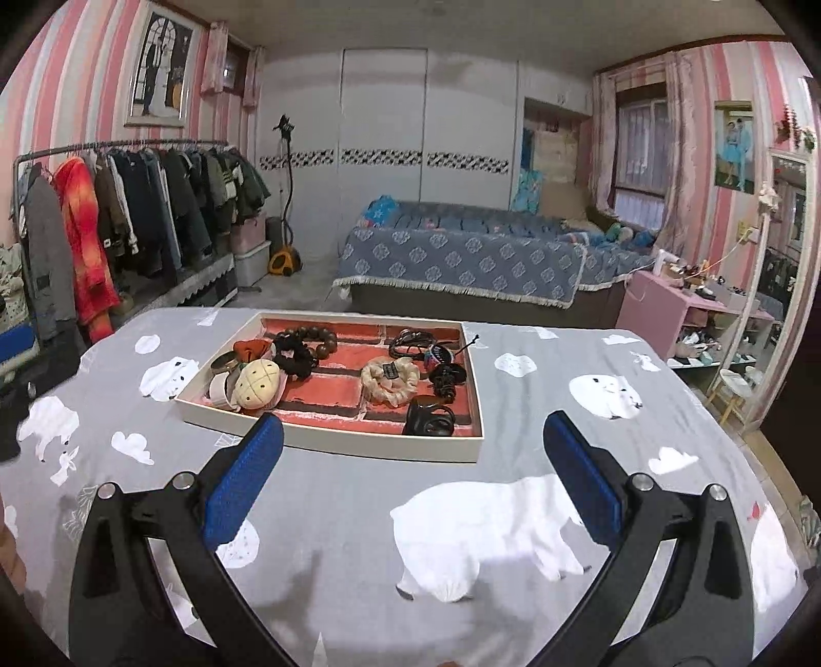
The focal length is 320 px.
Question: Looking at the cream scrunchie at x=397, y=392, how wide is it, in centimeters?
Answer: About 6.3 centimeters across.

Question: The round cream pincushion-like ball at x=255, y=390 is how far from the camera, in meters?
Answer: The camera is 0.306 meters from the round cream pincushion-like ball at x=255, y=390.

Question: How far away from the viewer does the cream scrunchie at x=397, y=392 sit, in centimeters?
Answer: Approximately 34.8 centimeters.

